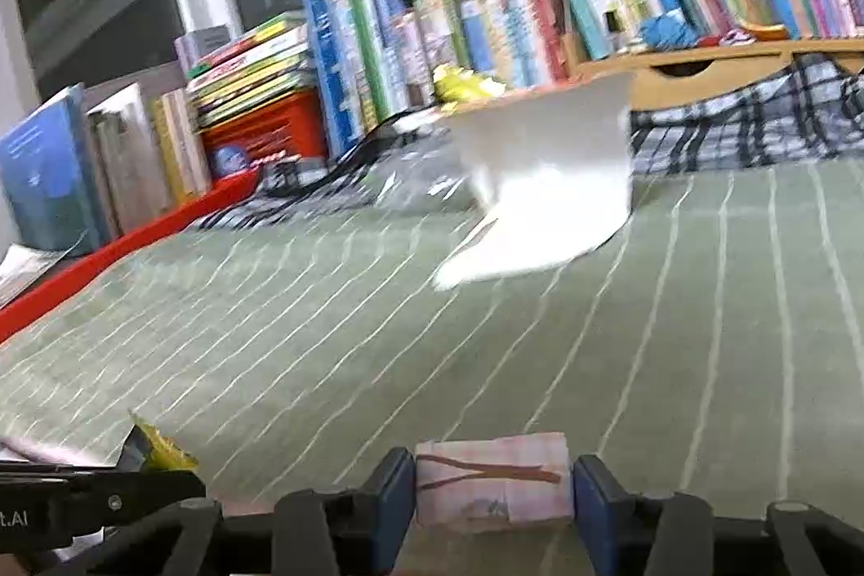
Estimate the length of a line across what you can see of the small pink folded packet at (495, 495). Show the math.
True span ≈ 2.0 cm
Endpoints: (490, 439), (498, 528)
Apparent span = √((498 - 490)² + (528 - 439)²) = 89 px
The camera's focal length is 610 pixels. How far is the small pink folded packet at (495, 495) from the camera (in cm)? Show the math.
Distance = focal length × true span / apparent span = 610 × 2.0 / 89 = 13.7 cm
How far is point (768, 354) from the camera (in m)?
0.22
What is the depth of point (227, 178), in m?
0.89
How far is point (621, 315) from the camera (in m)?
0.28
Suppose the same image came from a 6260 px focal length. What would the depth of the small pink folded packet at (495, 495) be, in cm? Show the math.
Distance = focal length × true span / apparent span = 6260 × 2.0 / 89 = 140.7 cm
